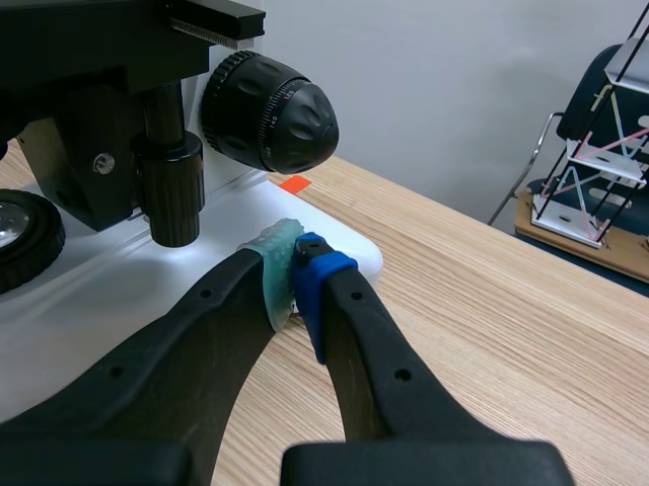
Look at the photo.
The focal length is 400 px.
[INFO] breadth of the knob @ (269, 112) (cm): 7.0
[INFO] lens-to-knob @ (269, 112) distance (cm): 18.7
